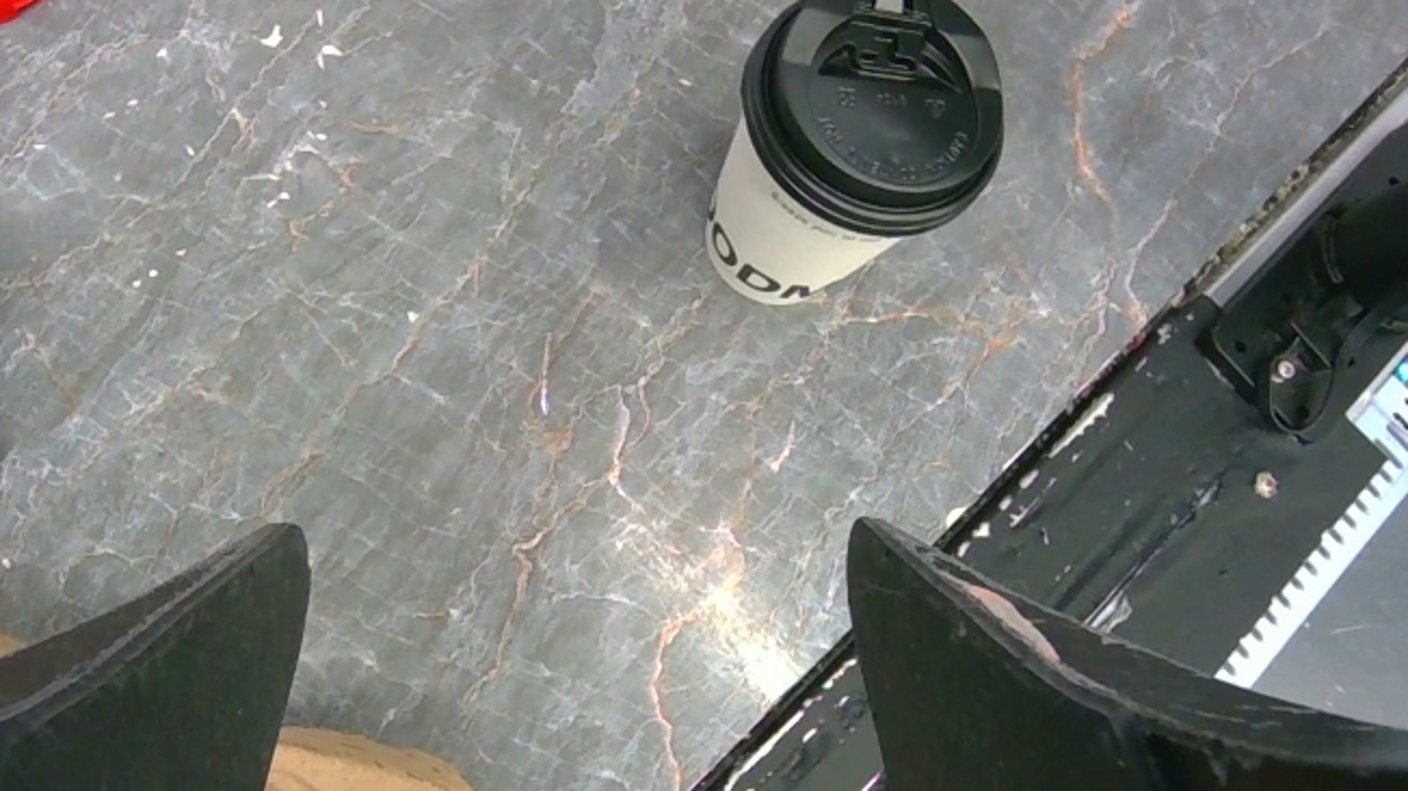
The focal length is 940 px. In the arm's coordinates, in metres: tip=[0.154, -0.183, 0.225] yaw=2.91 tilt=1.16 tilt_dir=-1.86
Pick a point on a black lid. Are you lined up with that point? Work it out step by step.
Black lid: pixel (872, 91)
Spot straight below the gripper: (504, 624)
Error right in the image ≈ 0.110 m
Error up in the image ≈ 0.162 m
Image right, in the arm's axes = (cos(yaw), sin(yaw)) = (cos(2.91), sin(2.91)) = (-0.973, 0.230)
Image up, in the arm's axes = (-sin(yaw), cos(yaw)) = (-0.230, -0.973)
Move = error right × image right + error up × image up = 0.110 × (-0.973, 0.230) + 0.162 × (-0.230, -0.973) = (-0.144, -0.132) m
Target = tip + move = (0.154, -0.183) + (-0.144, -0.132) = (0.010, -0.315) m
Distance to move = √((-0.144)² + (-0.132)²) = 0.195 m
Lined up (within 0.02 m)? 0.195 ≥ 0.02, so no
